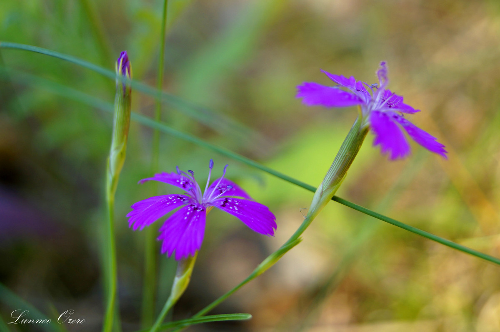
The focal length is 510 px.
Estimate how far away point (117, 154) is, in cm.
6.7
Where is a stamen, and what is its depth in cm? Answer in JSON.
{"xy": [217, 184], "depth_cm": 6.6}
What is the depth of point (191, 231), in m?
0.056
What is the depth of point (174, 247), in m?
0.056
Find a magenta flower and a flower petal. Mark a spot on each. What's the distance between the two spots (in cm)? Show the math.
Magenta flower: pixel (374, 111), depth: about 5.8 cm
Flower petal: pixel (326, 95), depth: about 5.8 cm
Difference across the image: about 0.6 cm
Depth difference = 5.8 - 5.8 = 0.0 cm
Distance = sqrt(difference across the image^2 + depth difference^2) = sqrt(0.6^2 + 0.0^2) = 0.6 cm
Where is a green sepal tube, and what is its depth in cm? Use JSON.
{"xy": [120, 122], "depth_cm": 6.5}
